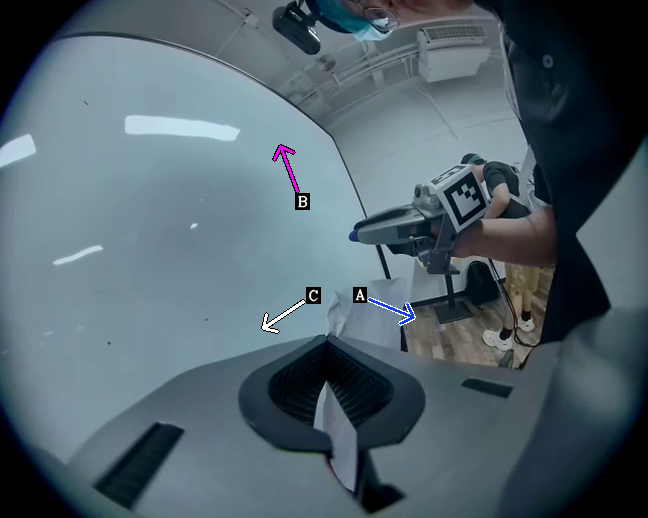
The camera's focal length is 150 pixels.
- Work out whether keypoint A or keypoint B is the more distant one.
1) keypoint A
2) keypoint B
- 1) keypoint A
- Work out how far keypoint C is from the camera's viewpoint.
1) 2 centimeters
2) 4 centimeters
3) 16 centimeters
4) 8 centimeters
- 3) 16 centimeters
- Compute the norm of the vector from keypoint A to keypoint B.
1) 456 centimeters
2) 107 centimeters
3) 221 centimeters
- 3) 221 centimeters
